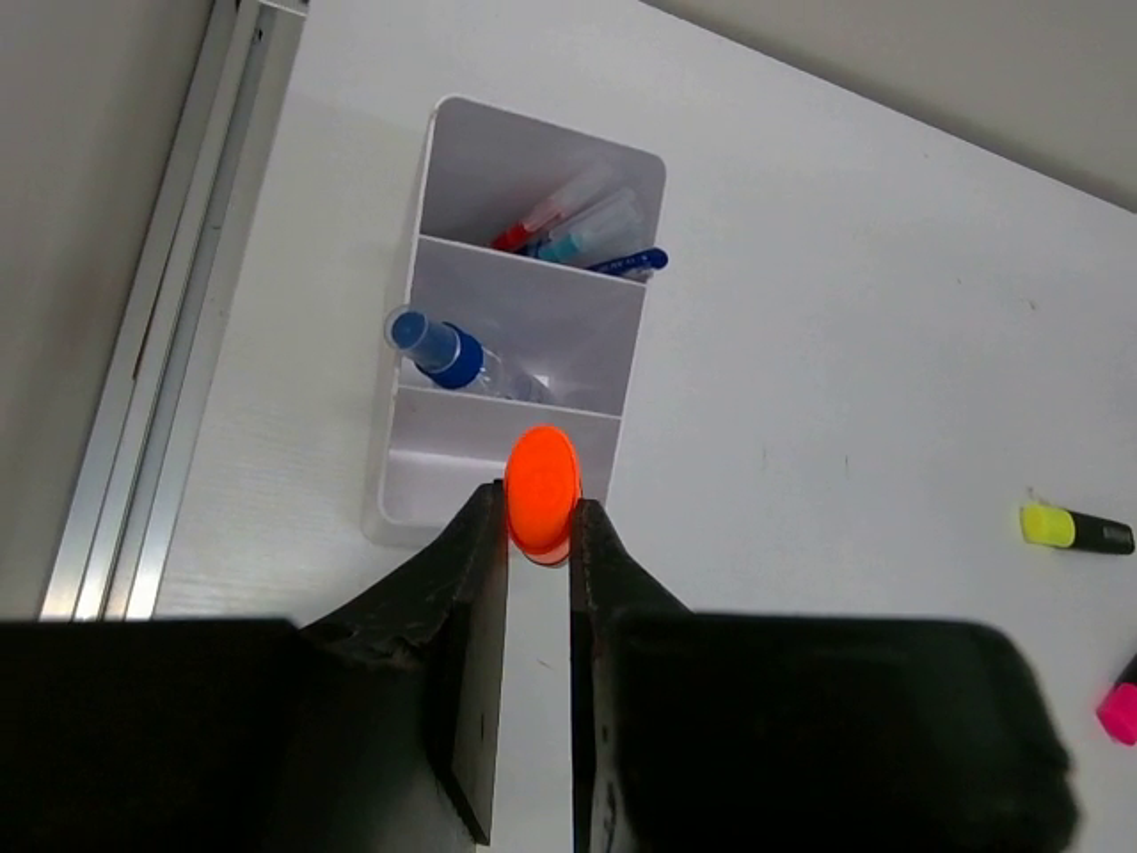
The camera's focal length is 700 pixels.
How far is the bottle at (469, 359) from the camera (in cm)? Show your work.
True span ≈ 2.1 cm
Edges: (451, 388), (480, 343)
Apparent span = √((480 - 451)² + (388 - 343)²) = 54 px
Depth = focal length × true span / apparent span = 700 × 2.1 / 54 = 27.2 cm
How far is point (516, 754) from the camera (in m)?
0.32
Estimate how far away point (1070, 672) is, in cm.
46.8
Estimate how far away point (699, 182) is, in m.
0.46
